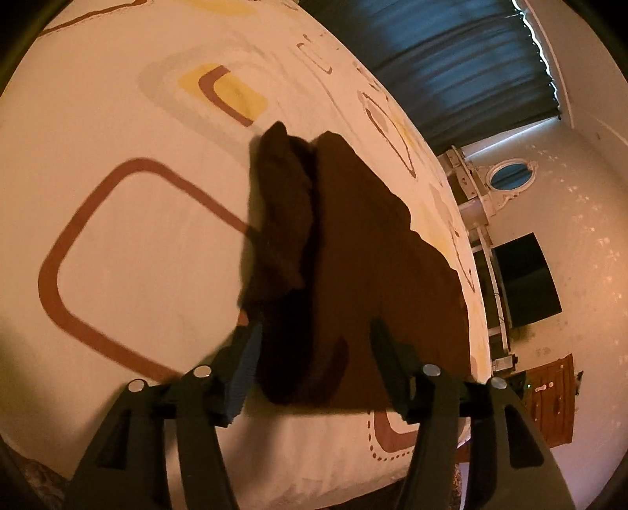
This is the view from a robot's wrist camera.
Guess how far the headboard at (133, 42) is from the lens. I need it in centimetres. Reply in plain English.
I'd need a view that shows the headboard, and this one doesn't.
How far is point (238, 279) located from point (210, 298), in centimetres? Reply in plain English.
Point (238, 279) and point (210, 298) are 2.0 centimeters apart.
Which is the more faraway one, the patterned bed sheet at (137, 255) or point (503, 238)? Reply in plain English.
Comparing point (503, 238) and the patterned bed sheet at (137, 255), the more distant object is point (503, 238).
